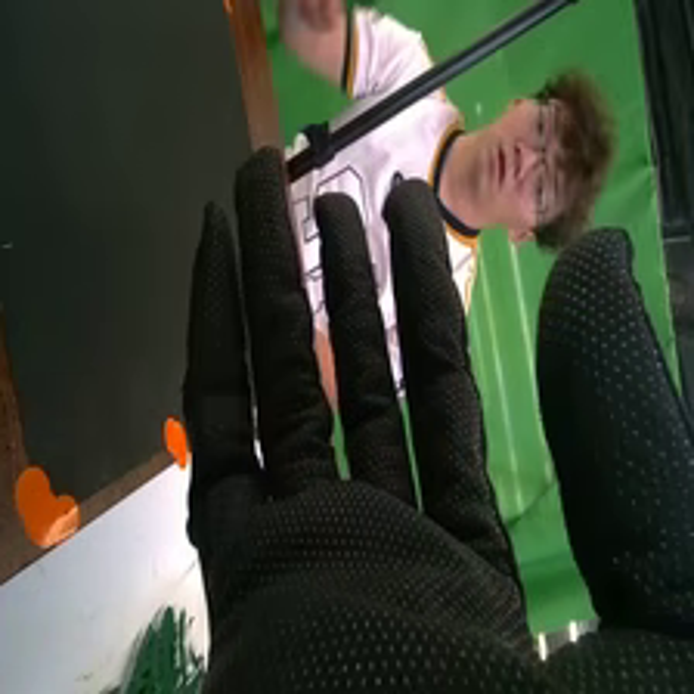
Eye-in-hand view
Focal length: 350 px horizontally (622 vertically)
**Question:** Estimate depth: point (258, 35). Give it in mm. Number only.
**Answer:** 527

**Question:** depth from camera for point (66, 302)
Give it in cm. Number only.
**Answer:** 17.3

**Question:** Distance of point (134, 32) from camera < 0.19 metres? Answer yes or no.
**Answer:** no

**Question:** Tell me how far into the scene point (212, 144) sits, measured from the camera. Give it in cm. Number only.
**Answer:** 33.7

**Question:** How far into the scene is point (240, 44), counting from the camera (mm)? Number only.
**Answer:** 448

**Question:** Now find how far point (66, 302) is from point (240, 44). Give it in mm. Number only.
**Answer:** 344

